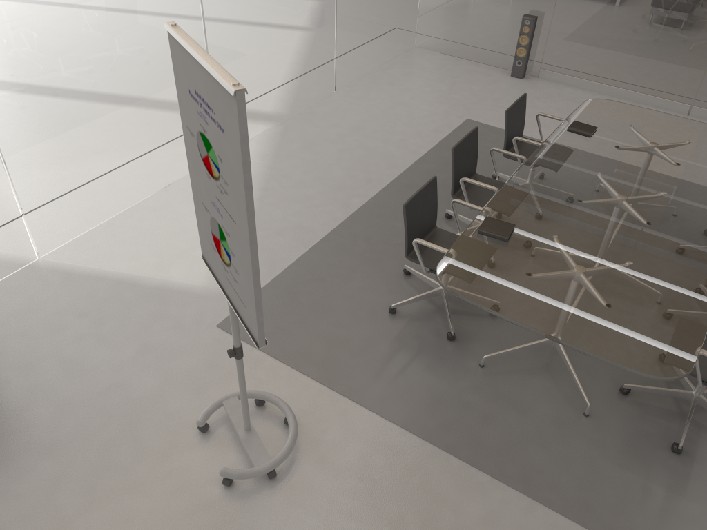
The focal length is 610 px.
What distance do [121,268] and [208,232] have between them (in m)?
2.08

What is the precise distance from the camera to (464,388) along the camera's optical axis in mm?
3600

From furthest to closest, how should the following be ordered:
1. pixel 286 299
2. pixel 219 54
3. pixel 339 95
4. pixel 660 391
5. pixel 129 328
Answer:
pixel 339 95 → pixel 219 54 → pixel 286 299 → pixel 129 328 → pixel 660 391

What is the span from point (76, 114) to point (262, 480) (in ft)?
9.27

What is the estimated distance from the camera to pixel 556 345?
146 inches

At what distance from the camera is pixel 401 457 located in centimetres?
323

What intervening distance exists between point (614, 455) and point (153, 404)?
2539mm

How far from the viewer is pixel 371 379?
3.63 m

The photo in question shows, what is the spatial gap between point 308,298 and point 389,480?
4.76 ft

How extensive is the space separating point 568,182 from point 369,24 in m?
3.86

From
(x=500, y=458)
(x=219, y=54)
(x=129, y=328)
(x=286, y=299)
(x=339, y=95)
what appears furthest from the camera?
(x=339, y=95)

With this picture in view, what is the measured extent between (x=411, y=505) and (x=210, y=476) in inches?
40.2

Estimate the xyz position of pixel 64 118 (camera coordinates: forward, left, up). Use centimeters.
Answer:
(418, 197, 100)

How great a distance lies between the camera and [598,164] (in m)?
4.29

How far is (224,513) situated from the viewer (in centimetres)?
296

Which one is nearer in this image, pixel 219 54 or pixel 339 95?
pixel 219 54

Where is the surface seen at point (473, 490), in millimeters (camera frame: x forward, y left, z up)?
(3095, -609, -1140)

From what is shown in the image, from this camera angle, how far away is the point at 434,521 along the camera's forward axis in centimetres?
296

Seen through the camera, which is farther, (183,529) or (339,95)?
(339,95)

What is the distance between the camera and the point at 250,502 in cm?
301

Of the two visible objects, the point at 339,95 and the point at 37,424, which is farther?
the point at 339,95

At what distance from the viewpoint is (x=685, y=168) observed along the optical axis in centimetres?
428

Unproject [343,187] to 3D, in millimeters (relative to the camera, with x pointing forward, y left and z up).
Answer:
(5316, 87, 674)
